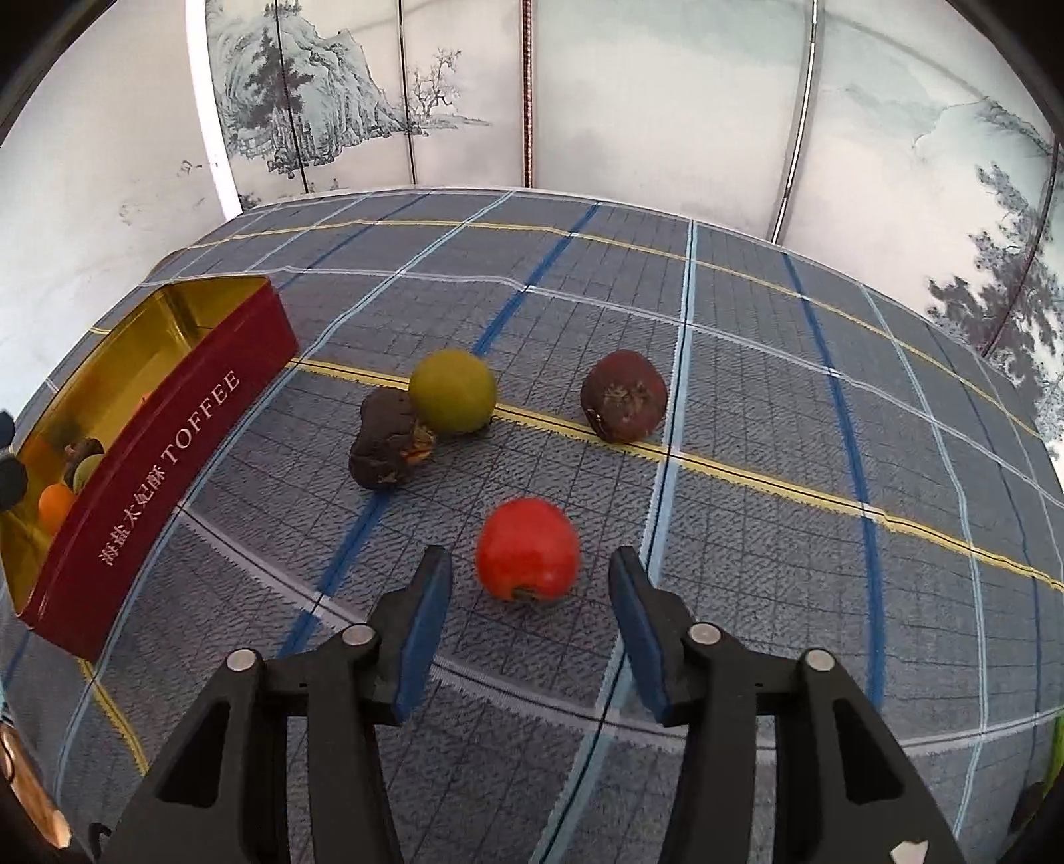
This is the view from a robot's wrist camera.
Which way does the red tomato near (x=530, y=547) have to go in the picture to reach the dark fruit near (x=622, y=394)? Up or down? up
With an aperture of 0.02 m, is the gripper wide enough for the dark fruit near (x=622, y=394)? No
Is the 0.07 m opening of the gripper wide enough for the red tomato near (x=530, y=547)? Yes
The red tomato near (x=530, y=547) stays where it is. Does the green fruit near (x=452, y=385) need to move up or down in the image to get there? down
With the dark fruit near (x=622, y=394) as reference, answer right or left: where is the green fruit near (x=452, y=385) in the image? left
